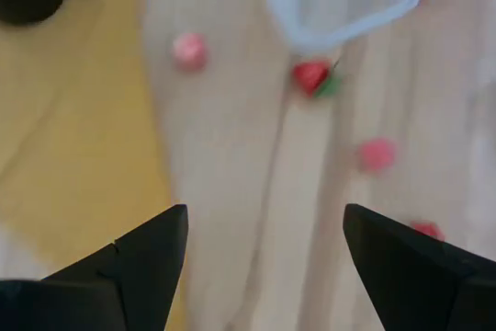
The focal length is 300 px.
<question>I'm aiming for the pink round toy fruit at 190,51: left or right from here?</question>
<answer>left</answer>
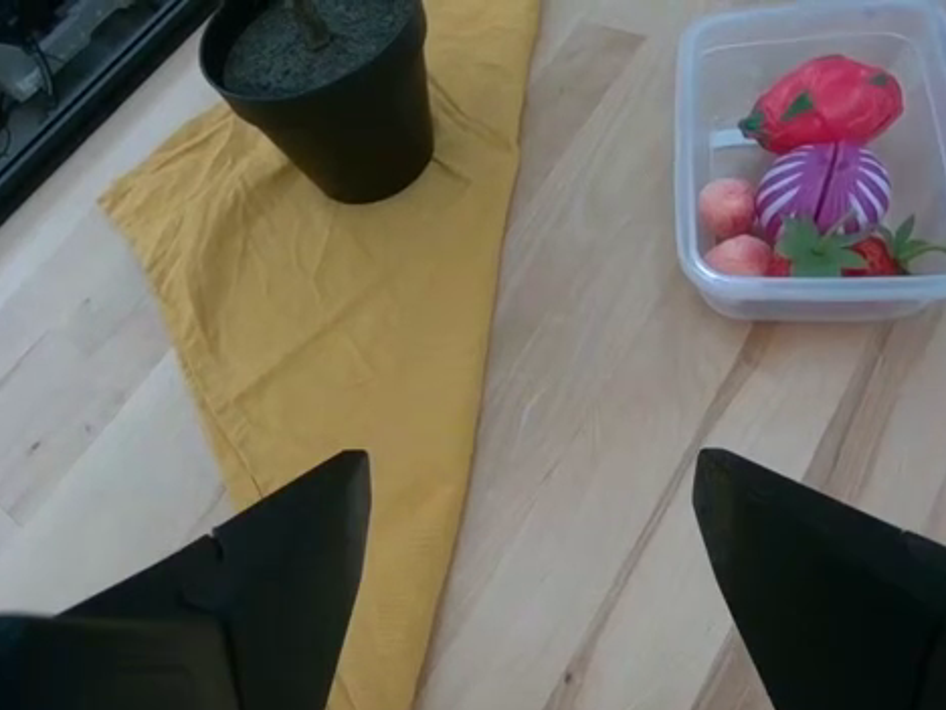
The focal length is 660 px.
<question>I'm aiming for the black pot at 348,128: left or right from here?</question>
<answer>left</answer>
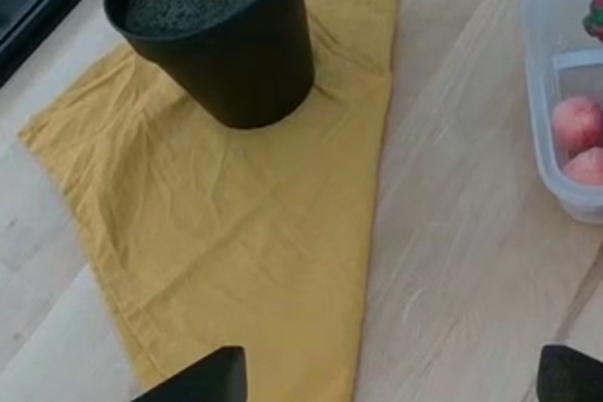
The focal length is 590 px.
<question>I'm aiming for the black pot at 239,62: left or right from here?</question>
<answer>left</answer>
